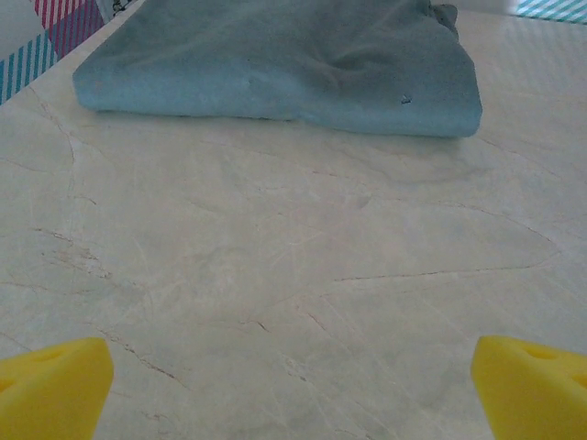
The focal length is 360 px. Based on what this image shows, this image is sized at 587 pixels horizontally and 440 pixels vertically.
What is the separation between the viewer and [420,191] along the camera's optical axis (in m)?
0.207

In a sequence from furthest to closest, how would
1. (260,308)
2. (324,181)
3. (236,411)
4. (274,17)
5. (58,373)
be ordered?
(274,17) → (324,181) → (260,308) → (236,411) → (58,373)

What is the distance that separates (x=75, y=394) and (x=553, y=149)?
0.281m

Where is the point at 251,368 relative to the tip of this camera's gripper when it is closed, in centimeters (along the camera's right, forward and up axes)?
(-1.6, 5.2, -2.4)

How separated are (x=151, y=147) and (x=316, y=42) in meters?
0.125

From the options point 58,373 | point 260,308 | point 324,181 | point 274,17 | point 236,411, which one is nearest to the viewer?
point 58,373

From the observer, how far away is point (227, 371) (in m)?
0.144

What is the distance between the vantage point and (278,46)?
0.221m

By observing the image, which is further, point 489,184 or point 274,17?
point 274,17

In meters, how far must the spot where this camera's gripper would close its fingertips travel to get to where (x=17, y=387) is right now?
0.058

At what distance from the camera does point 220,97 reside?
8.74 inches

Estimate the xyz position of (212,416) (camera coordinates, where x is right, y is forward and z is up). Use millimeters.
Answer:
(-28, 134, -73)

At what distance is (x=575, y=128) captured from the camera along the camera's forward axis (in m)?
0.246

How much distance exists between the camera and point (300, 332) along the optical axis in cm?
15.5

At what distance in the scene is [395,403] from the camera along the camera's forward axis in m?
0.138

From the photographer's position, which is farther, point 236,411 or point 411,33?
point 411,33

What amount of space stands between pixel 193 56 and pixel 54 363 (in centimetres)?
19.5

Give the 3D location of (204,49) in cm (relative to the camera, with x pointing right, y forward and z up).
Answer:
(-5.2, 22.2, 10.6)

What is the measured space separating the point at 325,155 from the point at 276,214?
5.6 centimetres

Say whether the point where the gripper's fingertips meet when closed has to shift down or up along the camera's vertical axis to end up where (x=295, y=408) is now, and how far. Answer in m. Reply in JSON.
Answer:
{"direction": "down", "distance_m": 0.036}

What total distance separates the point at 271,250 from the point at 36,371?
0.384 feet

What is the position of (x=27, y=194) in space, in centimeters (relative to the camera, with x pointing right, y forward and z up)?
(-14.6, 20.0, 1.5)

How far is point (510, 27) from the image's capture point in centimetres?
34.2

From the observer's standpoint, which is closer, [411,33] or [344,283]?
[344,283]

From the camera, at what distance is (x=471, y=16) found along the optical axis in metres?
0.353

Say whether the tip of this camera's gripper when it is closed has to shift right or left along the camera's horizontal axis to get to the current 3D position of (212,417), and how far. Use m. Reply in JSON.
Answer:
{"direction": "left", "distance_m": 0.029}

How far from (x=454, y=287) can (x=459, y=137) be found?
10.4 cm
